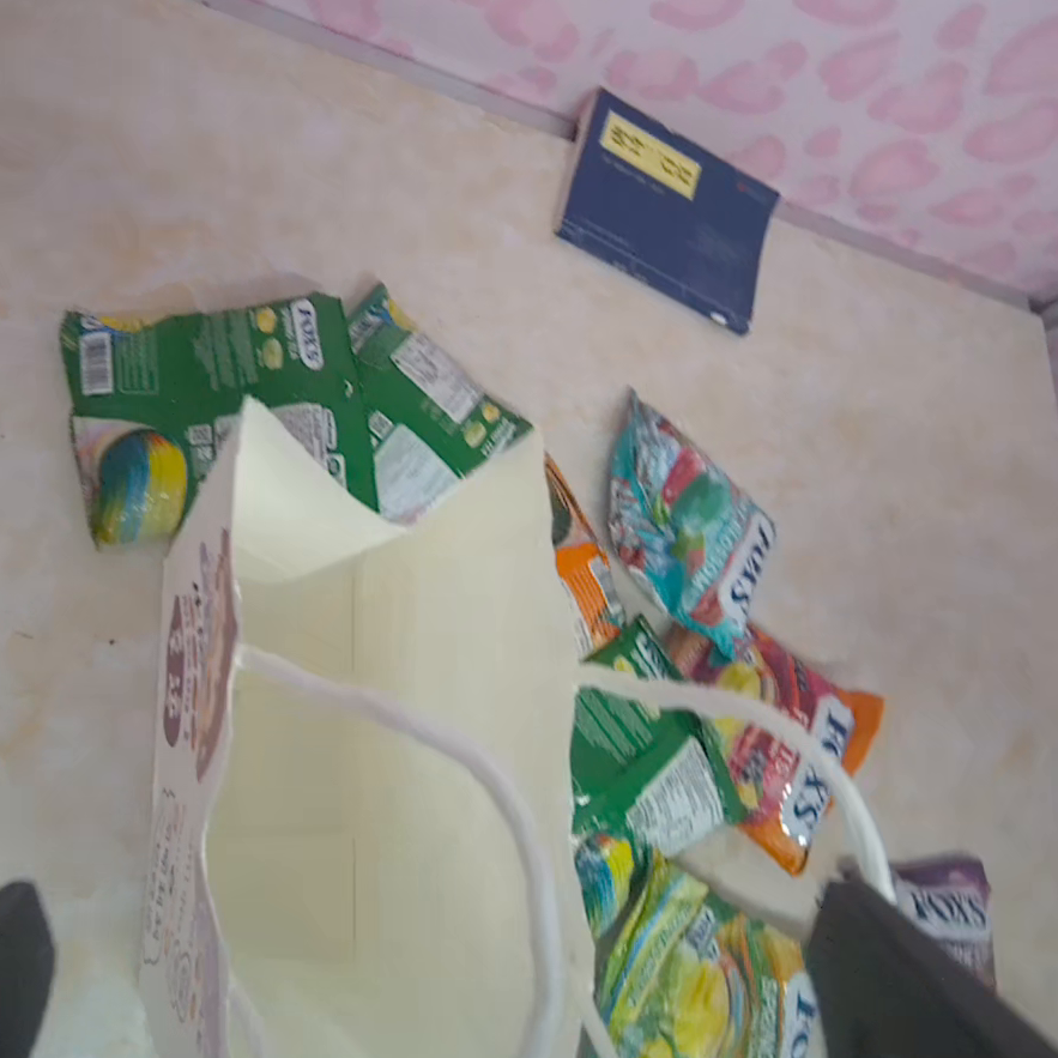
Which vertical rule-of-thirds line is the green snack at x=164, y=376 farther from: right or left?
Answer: Right
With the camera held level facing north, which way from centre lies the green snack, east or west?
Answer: West
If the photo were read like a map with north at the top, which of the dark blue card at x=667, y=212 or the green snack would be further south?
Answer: The green snack
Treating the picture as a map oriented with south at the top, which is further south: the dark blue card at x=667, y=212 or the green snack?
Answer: The dark blue card
